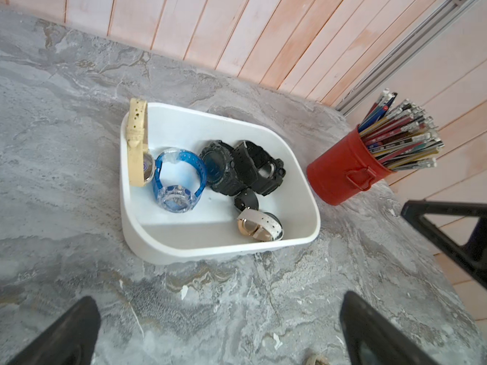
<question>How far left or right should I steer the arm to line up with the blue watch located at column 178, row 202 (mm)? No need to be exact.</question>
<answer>43 left</answer>
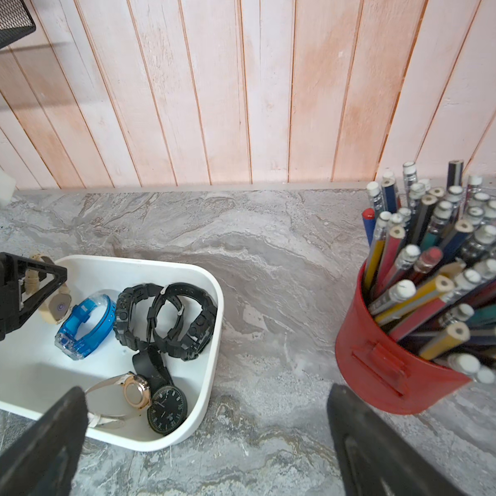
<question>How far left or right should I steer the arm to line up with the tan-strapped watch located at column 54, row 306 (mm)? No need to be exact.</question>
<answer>192 left</answer>
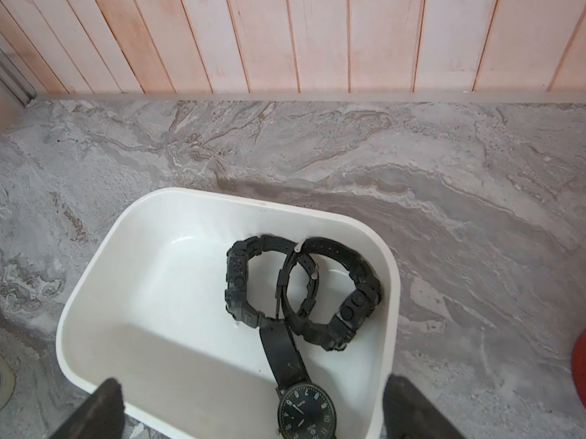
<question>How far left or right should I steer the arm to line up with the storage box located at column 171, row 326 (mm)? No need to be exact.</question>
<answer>82 left</answer>
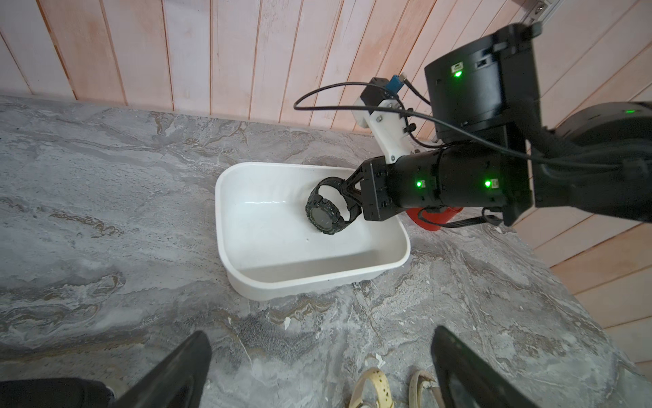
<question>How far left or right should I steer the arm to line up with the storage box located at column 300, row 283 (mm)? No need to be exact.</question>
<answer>20 left</answer>
